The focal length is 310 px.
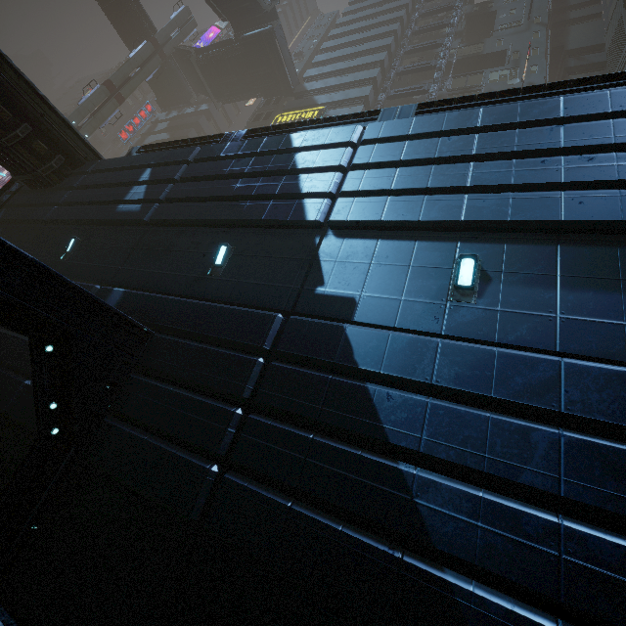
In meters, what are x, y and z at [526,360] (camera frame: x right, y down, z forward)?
(2.90, 0.64, 4.25)

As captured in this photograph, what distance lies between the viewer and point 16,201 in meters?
14.4

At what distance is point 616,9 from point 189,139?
3811 cm

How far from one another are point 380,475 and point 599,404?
9.09ft

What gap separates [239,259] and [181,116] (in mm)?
51208

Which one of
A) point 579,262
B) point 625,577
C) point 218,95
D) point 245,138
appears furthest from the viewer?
point 218,95

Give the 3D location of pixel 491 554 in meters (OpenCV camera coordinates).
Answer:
(1.94, 2.62, 3.40)

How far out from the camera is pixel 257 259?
736 cm

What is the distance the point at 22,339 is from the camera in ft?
27.7

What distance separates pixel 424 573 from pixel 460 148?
749 cm

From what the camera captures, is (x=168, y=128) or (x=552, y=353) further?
(x=168, y=128)

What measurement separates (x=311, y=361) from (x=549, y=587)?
3.79 meters

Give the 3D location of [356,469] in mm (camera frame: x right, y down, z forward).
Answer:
(590, 2128, 4242)

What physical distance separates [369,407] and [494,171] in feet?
17.0

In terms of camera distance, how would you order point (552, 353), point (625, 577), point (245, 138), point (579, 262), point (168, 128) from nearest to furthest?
point (625, 577)
point (552, 353)
point (579, 262)
point (245, 138)
point (168, 128)

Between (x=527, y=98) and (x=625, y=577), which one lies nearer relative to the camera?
(x=625, y=577)

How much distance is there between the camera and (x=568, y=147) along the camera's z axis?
230 inches

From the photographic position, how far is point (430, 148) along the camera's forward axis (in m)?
7.06

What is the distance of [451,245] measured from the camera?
19.1 feet

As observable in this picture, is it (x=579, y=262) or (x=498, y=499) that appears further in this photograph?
(x=579, y=262)

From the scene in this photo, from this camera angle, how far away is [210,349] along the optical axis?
614 centimetres

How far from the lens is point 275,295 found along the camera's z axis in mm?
6602

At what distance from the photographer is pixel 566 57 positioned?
29375 millimetres
